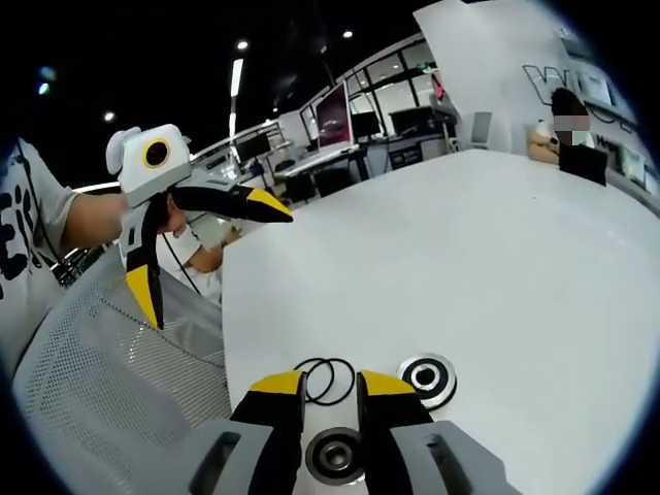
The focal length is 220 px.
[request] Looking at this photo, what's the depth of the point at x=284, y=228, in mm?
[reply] approx. 507 millimeters
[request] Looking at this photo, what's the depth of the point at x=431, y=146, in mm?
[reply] approx. 1865 millimeters
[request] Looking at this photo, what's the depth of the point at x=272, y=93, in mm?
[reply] approx. 3074 millimeters
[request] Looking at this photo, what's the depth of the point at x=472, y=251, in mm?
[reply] approx. 237 millimeters
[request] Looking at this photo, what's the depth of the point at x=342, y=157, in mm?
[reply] approx. 692 millimeters
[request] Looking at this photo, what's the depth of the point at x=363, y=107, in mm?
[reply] approx. 3328 millimeters
